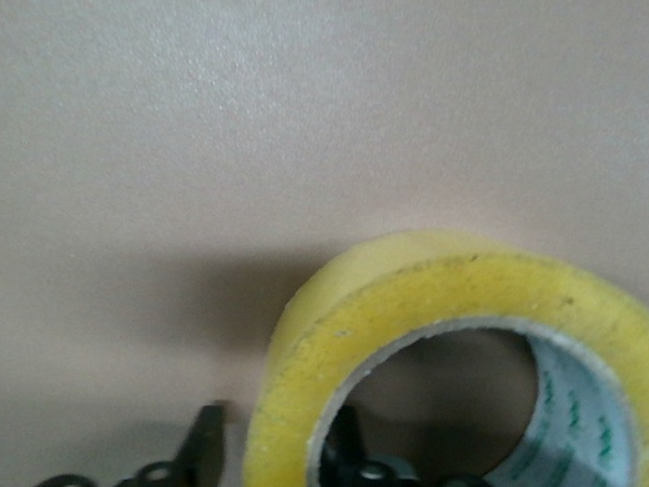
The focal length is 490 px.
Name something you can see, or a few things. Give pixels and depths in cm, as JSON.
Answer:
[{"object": "tape", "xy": [464, 284], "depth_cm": 10.4}]

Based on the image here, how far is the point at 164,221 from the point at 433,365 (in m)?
0.096

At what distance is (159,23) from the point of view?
13.8 centimetres

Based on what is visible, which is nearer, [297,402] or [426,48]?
[297,402]

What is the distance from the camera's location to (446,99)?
0.145 meters

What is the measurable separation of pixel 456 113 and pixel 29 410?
16.4 centimetres

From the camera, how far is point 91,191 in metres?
0.143

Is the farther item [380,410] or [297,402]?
[380,410]

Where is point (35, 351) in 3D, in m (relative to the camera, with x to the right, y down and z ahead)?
(-0.092, 0.034, 0.149)

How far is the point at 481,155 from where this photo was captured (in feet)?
0.483

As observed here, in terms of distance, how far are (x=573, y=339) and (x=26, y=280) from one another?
15.4cm

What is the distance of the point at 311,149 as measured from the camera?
0.475 ft

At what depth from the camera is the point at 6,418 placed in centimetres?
15.2

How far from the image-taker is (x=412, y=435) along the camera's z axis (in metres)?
0.158

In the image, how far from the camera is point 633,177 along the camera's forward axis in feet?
0.493

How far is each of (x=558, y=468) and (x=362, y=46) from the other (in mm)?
136

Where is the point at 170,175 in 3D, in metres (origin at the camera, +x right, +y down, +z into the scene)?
(-0.046, -0.020, 0.144)
